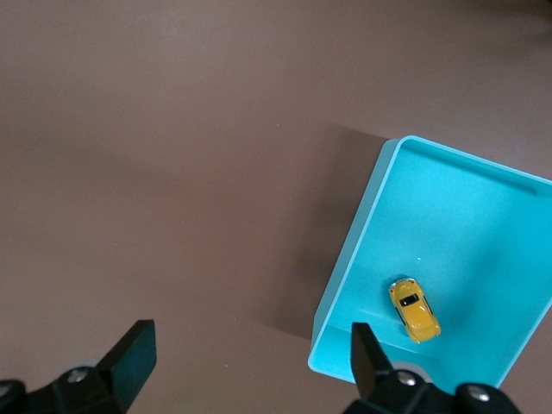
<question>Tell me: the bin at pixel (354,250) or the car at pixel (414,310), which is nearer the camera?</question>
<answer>the bin</answer>
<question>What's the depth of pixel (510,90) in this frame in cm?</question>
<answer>42.5 centimetres</answer>
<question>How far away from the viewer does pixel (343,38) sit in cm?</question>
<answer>42.5 centimetres</answer>
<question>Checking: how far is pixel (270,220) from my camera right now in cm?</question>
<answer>49.5 centimetres</answer>
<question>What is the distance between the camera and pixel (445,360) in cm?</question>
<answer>52.7 centimetres</answer>
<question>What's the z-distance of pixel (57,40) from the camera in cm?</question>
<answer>45.2 centimetres</answer>
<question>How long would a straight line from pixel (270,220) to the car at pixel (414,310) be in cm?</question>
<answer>24.5 centimetres</answer>
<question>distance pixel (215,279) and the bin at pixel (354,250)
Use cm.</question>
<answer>23.9 centimetres</answer>
